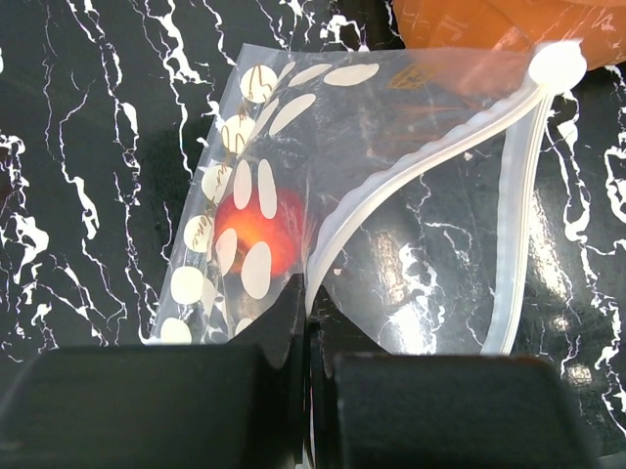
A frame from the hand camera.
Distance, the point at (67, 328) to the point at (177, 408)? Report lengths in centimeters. 34.7 cm
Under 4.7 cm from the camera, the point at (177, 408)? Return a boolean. True
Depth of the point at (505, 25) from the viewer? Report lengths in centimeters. 18.6 cm
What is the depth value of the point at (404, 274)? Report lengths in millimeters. 301 mm
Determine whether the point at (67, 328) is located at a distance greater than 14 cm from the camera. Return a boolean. True
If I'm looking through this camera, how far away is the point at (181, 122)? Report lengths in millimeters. 307 mm
